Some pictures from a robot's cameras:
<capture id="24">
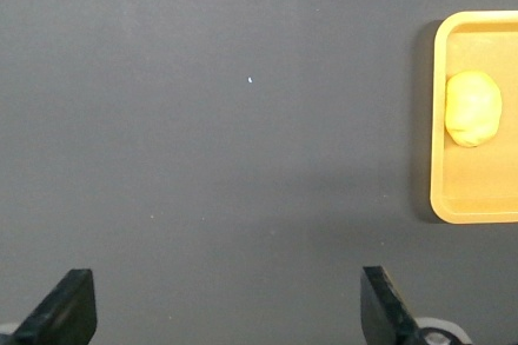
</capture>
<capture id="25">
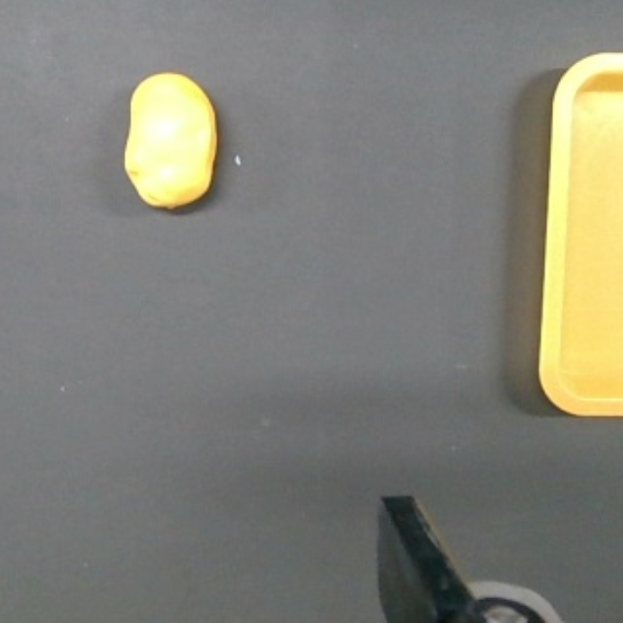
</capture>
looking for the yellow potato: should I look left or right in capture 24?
right
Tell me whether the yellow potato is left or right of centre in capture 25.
left
